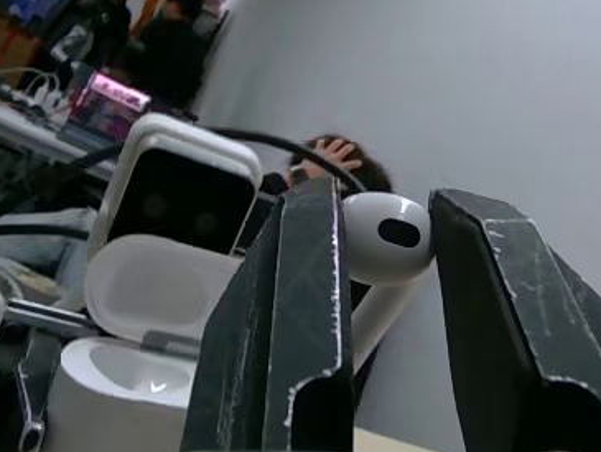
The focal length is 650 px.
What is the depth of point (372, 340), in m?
0.121
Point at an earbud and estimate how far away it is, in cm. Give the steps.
Pixel: (389, 226)
Endpoints: (384, 193), (392, 283)
Size in pixels = √((392 - 384)² + (283 - 193)²) = 90 px
Physical size ≈ 1.4 cm
Distance from the camera = focal length · physical size / size in pixels = 650 · 1.4 / 90 = 10.1 cm
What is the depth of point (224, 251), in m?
0.223
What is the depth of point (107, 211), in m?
0.211
